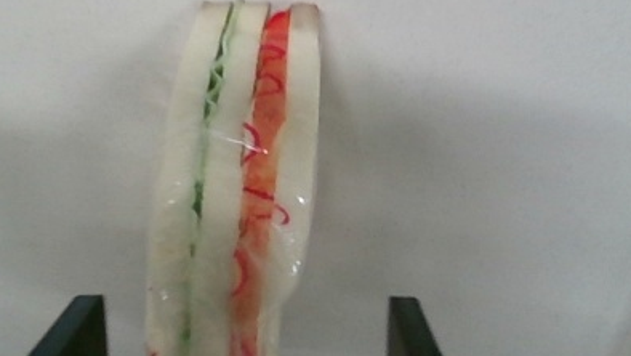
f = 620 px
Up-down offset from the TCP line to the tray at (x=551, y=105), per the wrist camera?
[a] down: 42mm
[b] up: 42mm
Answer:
b
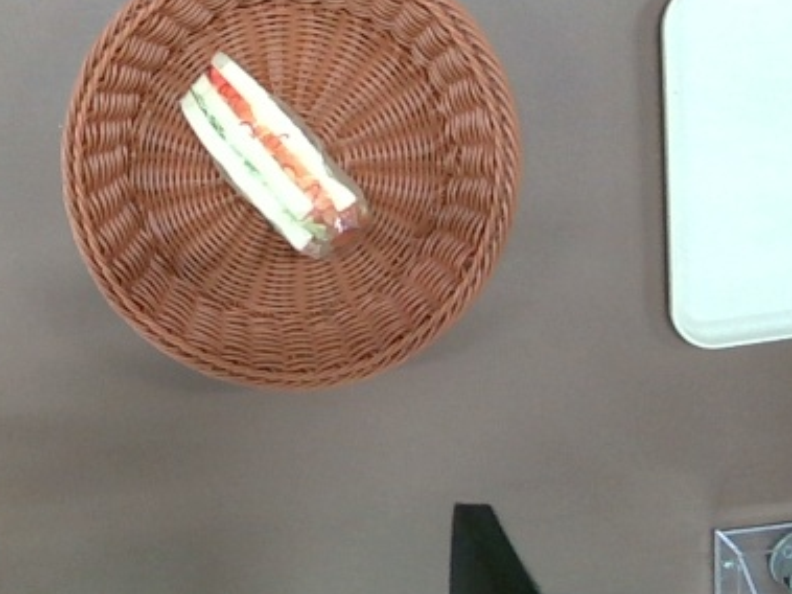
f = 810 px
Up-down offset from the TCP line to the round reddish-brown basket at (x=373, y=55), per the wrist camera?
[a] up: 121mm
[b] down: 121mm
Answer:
a
